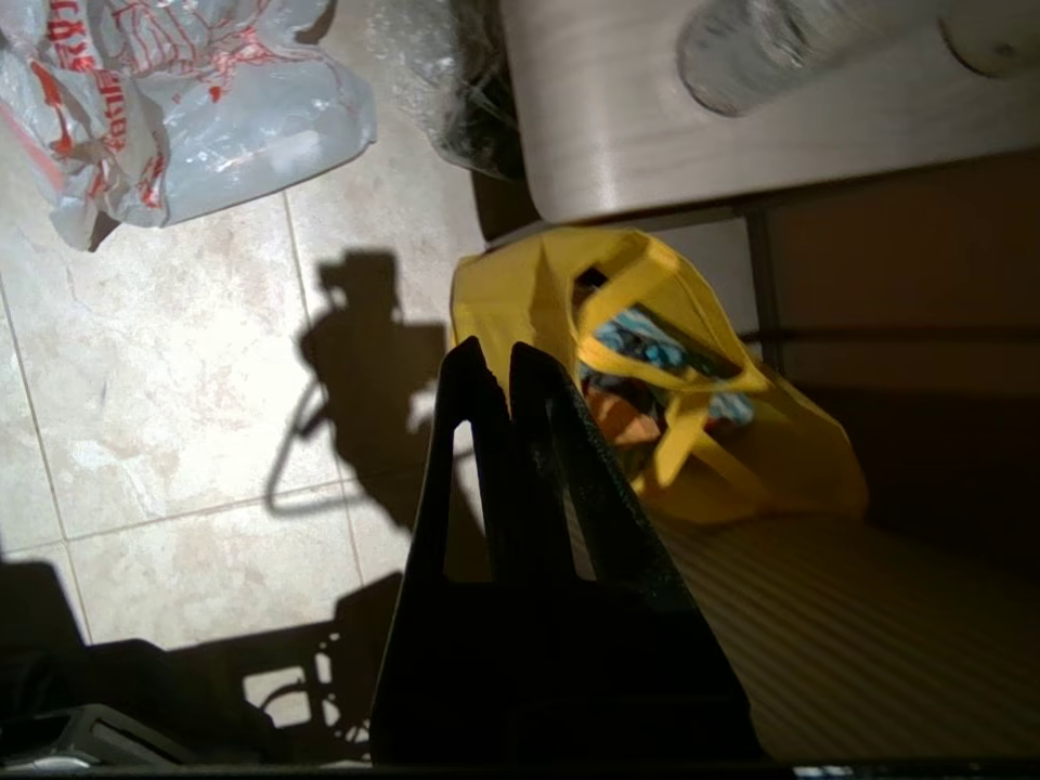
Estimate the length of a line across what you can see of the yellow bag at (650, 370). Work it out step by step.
Physical size ~ 34.4 cm
Edge pixels: (506, 247), (819, 513)
Size in pixels = sqrt((819 - 506)**2 + (513 - 247)**2) = 411 px
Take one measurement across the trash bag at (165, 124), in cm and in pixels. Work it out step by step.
Physical size ~ 34.9 cm
Edge pixels: (11, 124), (374, 124)
Size in pixels = 374 - 11 = 363 px
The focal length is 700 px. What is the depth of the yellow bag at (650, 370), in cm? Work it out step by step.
Distance = focal length * physical size / size in pixels = 700 * 34.4 / 411 = 58.6 cm
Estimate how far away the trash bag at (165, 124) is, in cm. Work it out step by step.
Distance = focal length * physical size / size in pixels = 700 * 34.9 / 363 = 67.3 cm
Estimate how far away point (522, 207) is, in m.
0.819
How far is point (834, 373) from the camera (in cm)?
79.9
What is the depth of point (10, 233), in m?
0.718
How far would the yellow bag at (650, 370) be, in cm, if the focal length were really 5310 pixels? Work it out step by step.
Distance = focal length * physical size / size in pixels = 5310 * 34.4 / 411 = 444.4 cm
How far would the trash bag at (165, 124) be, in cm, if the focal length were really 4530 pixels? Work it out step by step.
Distance = focal length * physical size / size in pixels = 4530 * 34.9 / 363 = 435.5 cm
